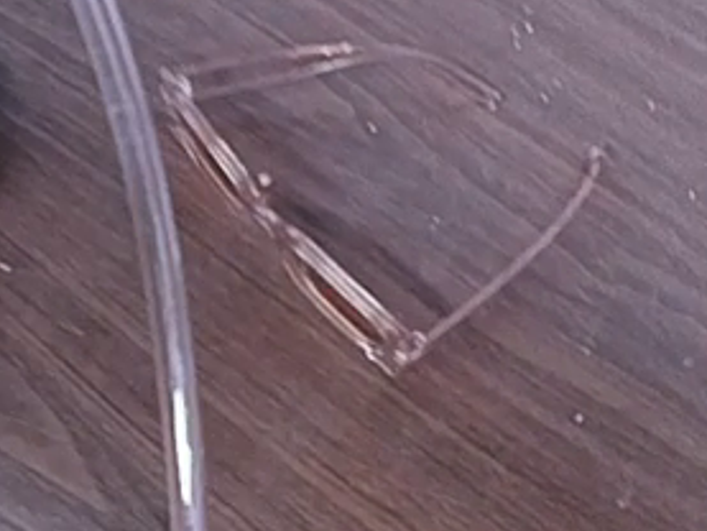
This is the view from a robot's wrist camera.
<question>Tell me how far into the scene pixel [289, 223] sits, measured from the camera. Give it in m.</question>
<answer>0.351 metres</answer>
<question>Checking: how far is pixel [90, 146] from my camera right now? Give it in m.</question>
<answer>0.356 metres</answer>
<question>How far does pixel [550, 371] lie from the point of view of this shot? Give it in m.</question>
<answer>0.338 metres</answer>
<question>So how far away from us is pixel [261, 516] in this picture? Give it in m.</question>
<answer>0.303 metres</answer>
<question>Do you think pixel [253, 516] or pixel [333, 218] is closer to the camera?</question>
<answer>pixel [253, 516]</answer>
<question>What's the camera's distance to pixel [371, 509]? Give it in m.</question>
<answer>0.309 metres</answer>
